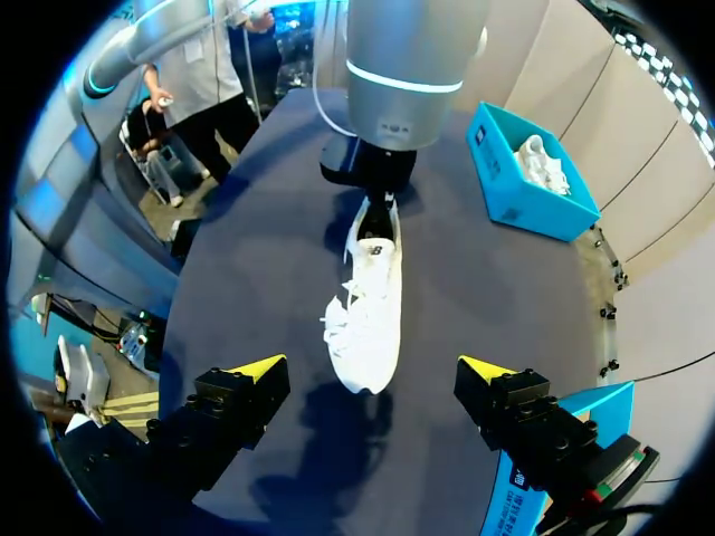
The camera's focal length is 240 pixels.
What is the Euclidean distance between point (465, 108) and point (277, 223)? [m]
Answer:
Roughly 1.811 metres.
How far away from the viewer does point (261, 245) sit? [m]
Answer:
0.403 metres or so.
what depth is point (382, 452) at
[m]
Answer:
That's 0.286 metres.
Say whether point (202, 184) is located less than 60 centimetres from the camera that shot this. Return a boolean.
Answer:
false
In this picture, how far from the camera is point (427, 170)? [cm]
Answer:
Its depth is about 52.4 centimetres.
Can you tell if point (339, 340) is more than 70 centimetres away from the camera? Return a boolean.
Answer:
false
